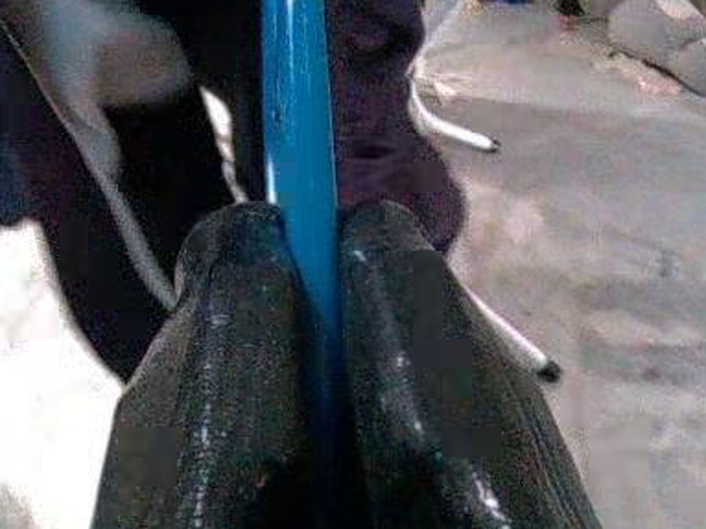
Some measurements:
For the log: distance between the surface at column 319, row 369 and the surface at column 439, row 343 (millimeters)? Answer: 14 millimeters
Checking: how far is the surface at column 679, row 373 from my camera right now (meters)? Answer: 1.136 meters
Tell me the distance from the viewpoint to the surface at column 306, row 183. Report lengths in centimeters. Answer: 8.7 centimeters
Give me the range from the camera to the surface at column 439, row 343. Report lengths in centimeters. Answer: 6.6 centimeters
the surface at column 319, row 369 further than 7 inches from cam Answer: no
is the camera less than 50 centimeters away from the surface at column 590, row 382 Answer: no
